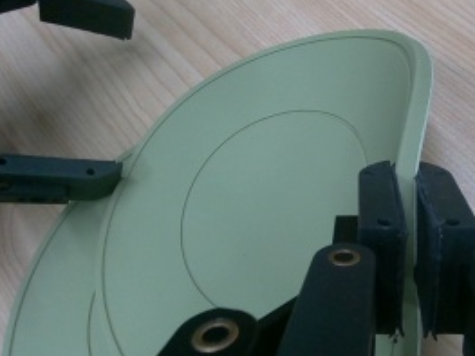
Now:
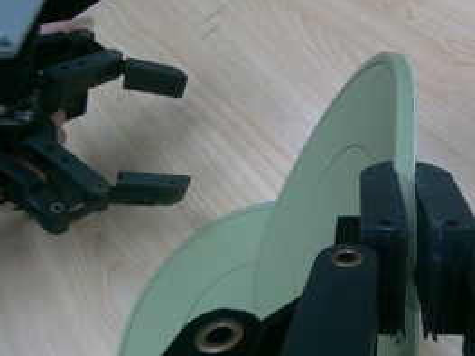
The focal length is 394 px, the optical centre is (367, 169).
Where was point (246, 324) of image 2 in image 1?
on the gripper
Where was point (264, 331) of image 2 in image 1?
on the gripper
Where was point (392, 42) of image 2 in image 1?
out of view
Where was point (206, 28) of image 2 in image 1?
out of view
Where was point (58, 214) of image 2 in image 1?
moved
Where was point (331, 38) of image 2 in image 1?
out of view
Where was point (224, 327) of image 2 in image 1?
on the gripper
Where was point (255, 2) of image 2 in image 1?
out of view
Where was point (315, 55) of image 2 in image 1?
out of view
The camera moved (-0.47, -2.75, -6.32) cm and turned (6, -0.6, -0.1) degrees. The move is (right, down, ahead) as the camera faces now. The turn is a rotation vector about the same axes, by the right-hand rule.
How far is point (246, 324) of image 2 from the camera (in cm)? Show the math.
Match in image 1: it moves with the camera, so can't triangulate
Estimated depth ≈ 5.8 cm
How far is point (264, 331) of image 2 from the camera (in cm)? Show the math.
Match in image 1: it moves with the camera, so can't triangulate
Estimated depth ≈ 5.9 cm
